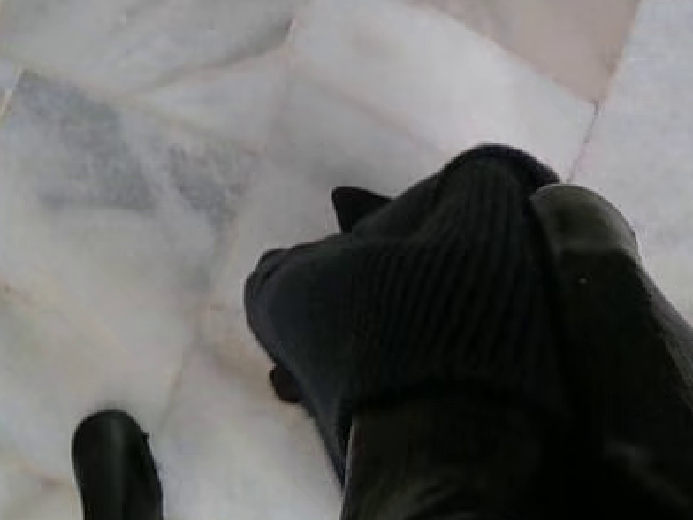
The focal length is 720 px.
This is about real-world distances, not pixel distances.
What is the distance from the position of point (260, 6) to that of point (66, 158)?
0.773ft

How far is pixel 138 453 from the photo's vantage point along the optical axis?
2.200 feet

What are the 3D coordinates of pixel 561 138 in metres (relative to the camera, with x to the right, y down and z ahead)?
(0.200, -0.112, 0.645)

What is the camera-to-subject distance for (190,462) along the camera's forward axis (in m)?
0.677

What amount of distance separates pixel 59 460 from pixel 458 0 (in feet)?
1.857

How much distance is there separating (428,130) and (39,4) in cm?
40.3

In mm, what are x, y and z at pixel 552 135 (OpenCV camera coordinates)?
(192, -116, 646)

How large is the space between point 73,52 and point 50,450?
37.6 cm

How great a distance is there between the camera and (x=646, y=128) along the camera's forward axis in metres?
0.639

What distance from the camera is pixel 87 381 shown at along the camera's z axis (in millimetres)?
691

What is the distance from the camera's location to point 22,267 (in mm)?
704

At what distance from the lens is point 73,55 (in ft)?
2.322

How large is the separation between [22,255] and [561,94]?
52.9cm

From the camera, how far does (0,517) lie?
69.8cm

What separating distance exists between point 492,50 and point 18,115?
1.505 ft

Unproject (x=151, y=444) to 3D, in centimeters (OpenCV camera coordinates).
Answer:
(-17.6, 16.8, 68.2)

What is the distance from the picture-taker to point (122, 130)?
2.287 ft

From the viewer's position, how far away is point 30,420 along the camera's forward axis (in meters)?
0.697
